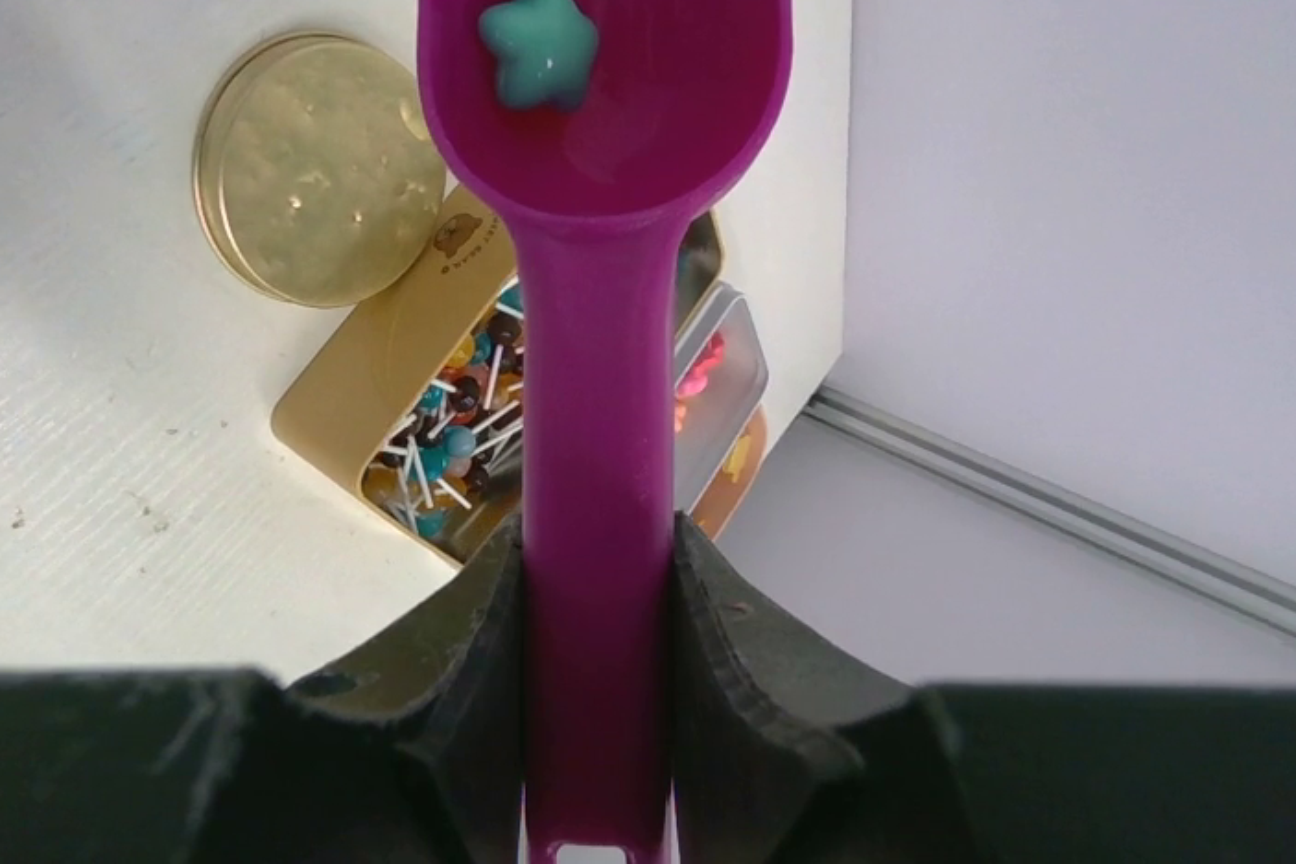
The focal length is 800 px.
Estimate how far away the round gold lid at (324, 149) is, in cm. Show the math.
True size: about 7.9 cm
Edge pixels: (287, 298), (351, 41)
Size in pixels = sqrt((351 - 287)^2 + (298 - 41)^2) = 265 px
Depth = focal length * true size / size in pixels = 800 * 7.9 / 265 = 23.8 cm
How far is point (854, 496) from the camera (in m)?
0.738
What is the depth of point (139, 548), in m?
0.258
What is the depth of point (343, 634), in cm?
35.5
